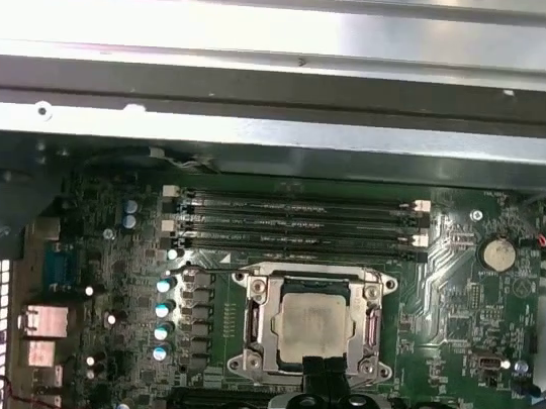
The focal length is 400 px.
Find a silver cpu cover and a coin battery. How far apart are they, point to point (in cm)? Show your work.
Silver cpu cover: at (254, 323), depth ≈ 24.4 cm
Coin battery: at (496, 252), depth ≈ 24.7 cm
Offset in the image plane ≈ 15.5 cm
Depth offset = 24.7 - 24.4 = 0.3 cm
Total distance = √(offset in the image plane² + depth offset²) = √(15.5² + 0.3²) = 15.5 cm
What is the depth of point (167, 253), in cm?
24.5
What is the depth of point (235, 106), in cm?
10.0
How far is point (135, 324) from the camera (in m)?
0.25
